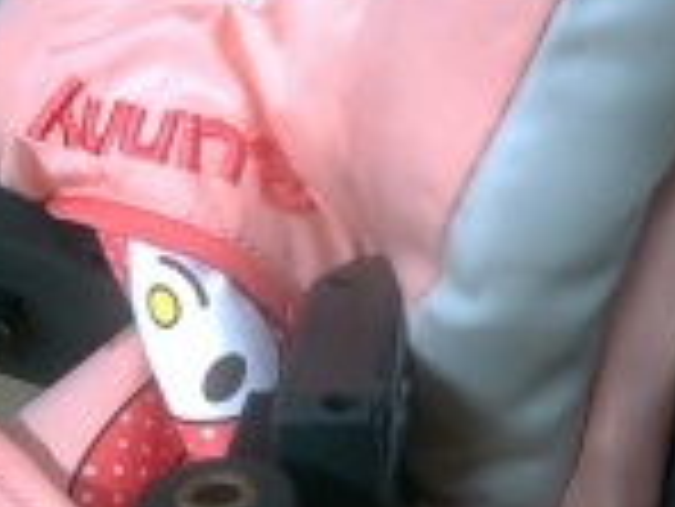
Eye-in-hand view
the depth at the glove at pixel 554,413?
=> 85 mm.
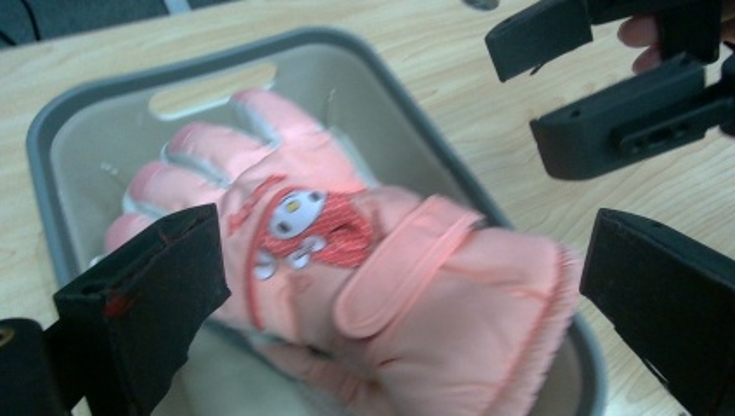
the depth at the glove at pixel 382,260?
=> 139 mm.
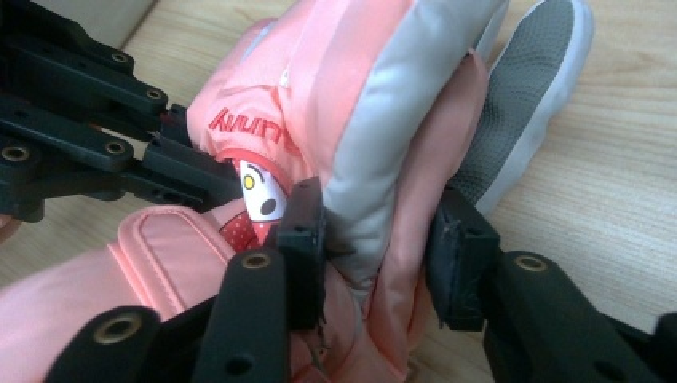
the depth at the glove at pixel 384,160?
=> 70 mm.
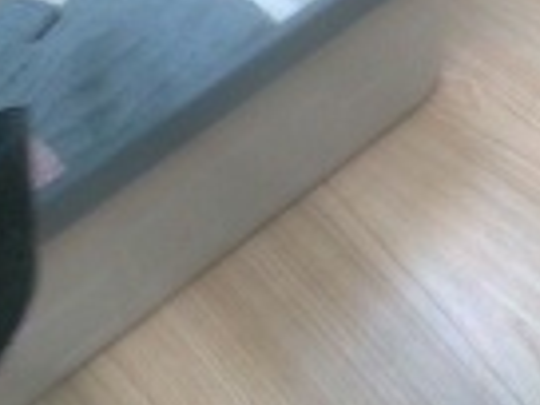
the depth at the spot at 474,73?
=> 330 mm.
